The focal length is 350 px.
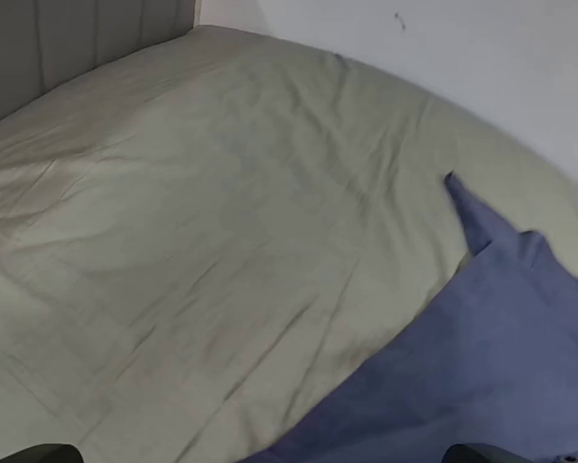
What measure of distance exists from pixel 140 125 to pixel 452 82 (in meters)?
0.912

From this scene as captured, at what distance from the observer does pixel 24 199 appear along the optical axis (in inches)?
11.48

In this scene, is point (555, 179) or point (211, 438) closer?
point (211, 438)

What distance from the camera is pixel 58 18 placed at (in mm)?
430

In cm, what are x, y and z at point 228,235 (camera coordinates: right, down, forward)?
(-5.6, 0.3, 32.1)

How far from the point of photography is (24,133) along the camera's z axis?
37.5 centimetres

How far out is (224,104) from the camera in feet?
1.713

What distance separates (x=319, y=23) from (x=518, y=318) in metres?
0.936

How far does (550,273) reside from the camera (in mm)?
428

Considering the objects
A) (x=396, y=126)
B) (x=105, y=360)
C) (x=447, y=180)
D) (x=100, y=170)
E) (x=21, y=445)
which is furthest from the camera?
(x=396, y=126)

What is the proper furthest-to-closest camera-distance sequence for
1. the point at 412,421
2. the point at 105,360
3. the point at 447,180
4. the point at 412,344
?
the point at 447,180 → the point at 412,344 → the point at 412,421 → the point at 105,360

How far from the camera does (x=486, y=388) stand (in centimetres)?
27.0

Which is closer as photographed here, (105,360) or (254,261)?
(105,360)

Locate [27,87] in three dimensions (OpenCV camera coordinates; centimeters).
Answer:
(-40.9, -25.4, 42.9)

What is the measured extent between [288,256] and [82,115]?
0.370 meters

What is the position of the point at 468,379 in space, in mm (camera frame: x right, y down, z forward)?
(169, 128, 273)

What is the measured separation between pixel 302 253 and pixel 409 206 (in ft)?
0.620

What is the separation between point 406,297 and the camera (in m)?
0.324

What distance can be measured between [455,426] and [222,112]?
0.488 meters

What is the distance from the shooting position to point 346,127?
1.840ft

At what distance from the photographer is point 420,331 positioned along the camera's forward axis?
29.5cm

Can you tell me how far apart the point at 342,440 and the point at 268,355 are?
83mm

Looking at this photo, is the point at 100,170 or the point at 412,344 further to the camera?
the point at 100,170
